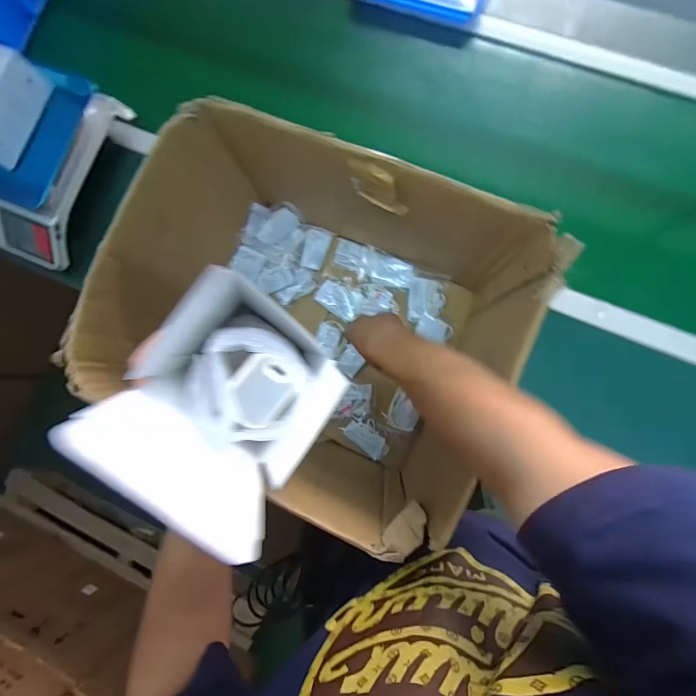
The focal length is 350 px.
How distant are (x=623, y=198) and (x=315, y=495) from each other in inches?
35.32

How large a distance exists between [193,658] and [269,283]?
1.648 ft

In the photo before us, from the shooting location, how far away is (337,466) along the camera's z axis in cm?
52.8

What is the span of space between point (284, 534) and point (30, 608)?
118.9 cm

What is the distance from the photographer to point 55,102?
2.089 ft

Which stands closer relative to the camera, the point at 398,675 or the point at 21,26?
the point at 398,675

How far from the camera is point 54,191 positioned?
2.099ft

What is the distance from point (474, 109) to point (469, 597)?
0.863 metres

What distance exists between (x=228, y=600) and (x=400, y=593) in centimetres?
15.8

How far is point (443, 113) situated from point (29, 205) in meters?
0.868

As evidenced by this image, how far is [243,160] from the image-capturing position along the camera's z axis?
0.461 m

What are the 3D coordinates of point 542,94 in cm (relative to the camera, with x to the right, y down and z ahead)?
(36.4, -47.5, 65.5)

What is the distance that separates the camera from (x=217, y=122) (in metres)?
0.393

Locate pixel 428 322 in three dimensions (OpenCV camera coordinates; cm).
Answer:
(13.6, -4.3, 58.9)

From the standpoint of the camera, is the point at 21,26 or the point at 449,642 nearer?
the point at 449,642

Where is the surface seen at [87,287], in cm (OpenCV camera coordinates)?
(-28.0, -6.5, 37.6)

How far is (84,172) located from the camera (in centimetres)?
65.7

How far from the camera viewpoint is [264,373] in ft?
0.605

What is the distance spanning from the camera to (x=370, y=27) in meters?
0.725

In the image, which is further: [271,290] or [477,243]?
[271,290]

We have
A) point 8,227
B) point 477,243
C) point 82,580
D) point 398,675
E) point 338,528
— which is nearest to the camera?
point 398,675

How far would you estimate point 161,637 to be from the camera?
11.30 inches

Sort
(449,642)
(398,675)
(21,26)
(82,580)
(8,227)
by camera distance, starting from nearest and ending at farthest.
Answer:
(398,675), (449,642), (8,227), (21,26), (82,580)
